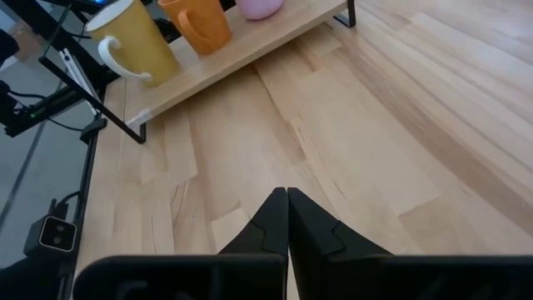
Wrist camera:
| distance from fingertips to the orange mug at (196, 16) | 15.0 in |
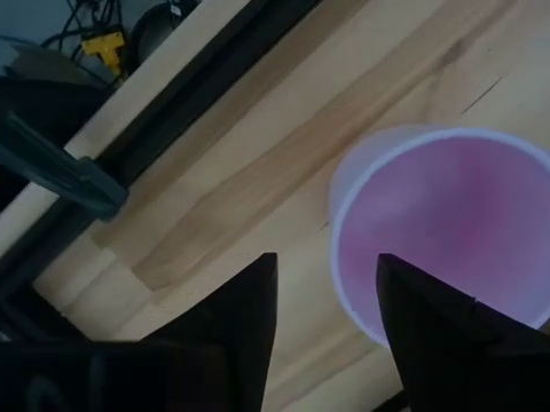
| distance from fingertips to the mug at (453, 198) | 4.5 in |
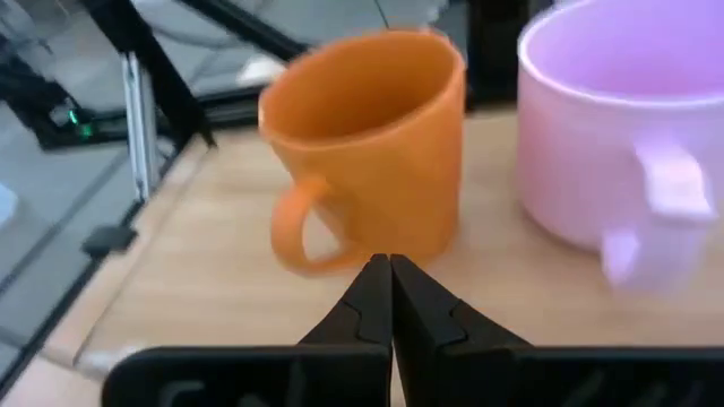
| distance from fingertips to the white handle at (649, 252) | 3.8 in |
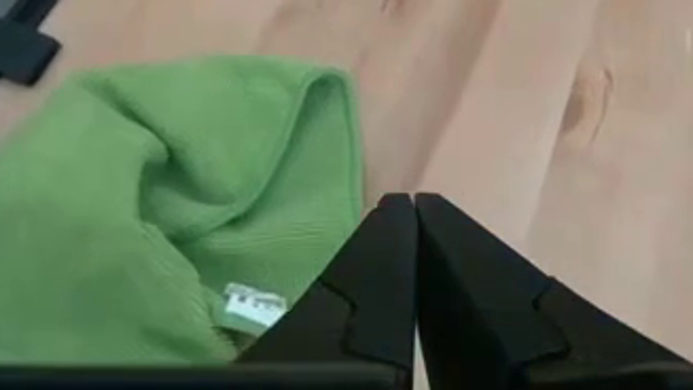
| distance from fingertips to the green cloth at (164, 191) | 6.6 in |
